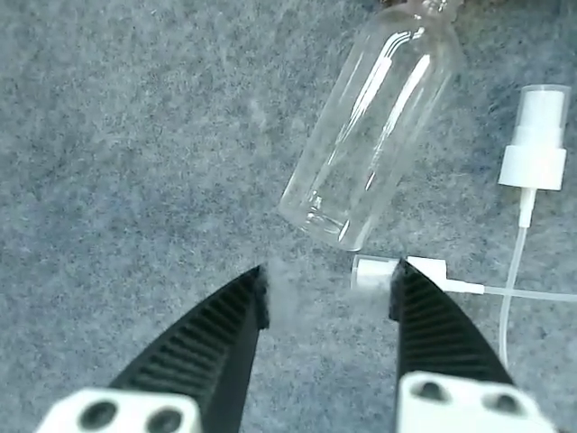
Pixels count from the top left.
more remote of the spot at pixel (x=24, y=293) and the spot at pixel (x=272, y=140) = spot at pixel (x=24, y=293)
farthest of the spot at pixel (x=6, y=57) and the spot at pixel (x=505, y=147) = spot at pixel (x=6, y=57)
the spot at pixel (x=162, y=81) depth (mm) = 201
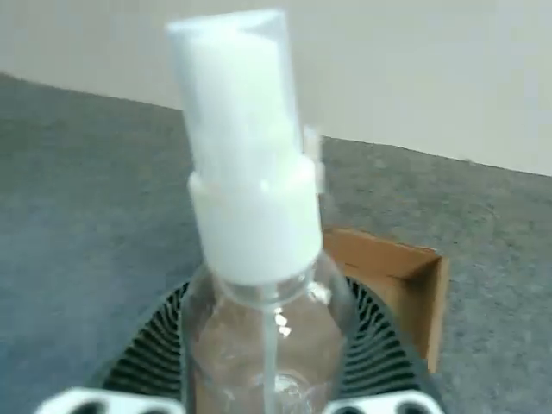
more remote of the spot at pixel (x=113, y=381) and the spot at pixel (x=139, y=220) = spot at pixel (x=139, y=220)
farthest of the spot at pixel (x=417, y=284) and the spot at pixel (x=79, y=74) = spot at pixel (x=79, y=74)
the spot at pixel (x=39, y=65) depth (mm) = 525
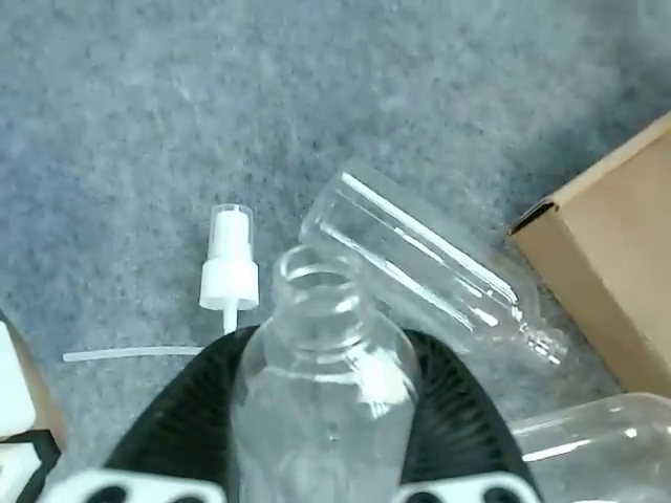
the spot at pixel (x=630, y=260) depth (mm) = 214
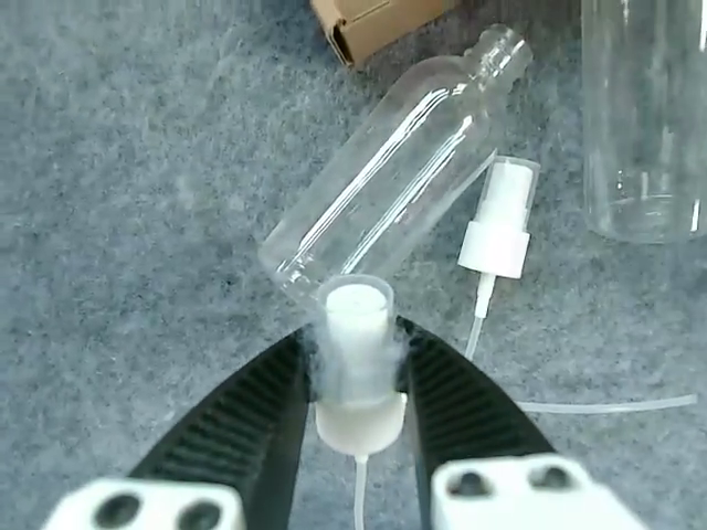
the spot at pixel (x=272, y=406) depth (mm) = 101
